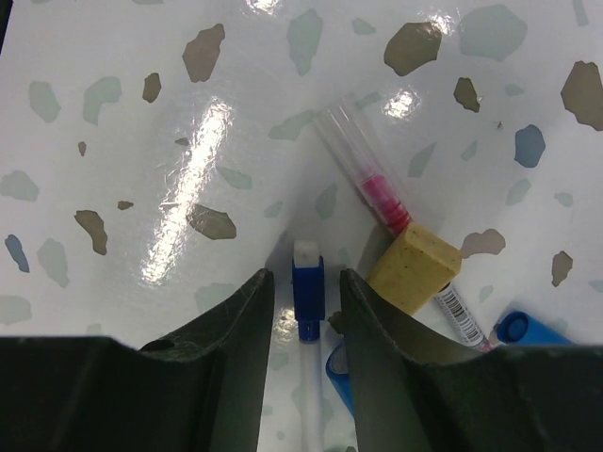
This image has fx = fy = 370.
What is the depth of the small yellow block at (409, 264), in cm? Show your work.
Physical span ~ 2.3 cm
Endpoints: (389, 247), (439, 290)
Apparent span = sqrt((439 - 389)**2 + (290 - 247)**2) = 66 px
Depth = focal length * physical span / apparent span = 370 * 2.3 / 66 = 12.9 cm
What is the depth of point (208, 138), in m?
0.137
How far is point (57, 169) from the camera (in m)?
0.140
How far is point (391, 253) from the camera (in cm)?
13.2
